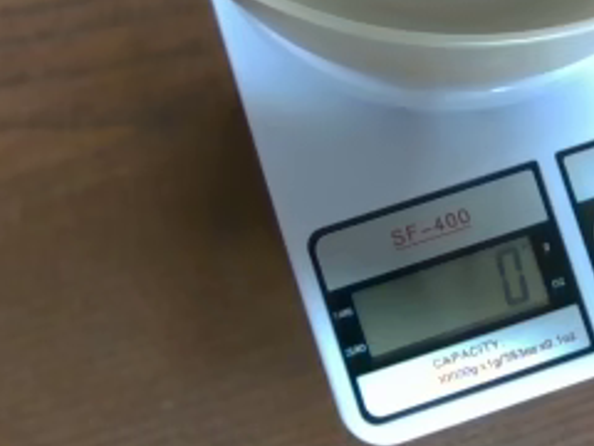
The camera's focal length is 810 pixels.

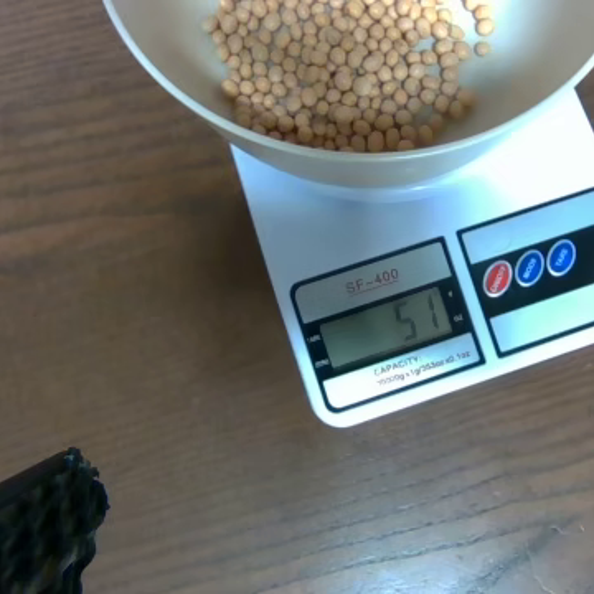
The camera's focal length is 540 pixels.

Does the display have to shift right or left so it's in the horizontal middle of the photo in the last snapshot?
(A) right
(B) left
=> (B)
